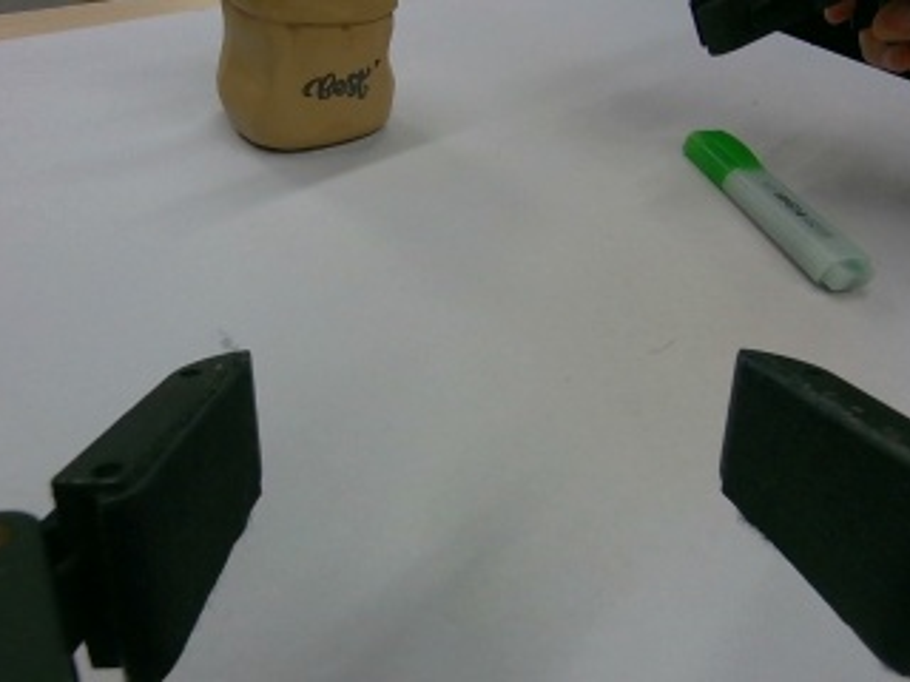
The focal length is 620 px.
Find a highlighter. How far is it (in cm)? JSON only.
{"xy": [831, 260], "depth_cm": 26.1}
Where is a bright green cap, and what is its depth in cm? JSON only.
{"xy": [712, 149], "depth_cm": 32.2}
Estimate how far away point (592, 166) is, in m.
0.322
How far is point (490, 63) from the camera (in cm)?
39.8
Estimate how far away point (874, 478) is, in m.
0.072
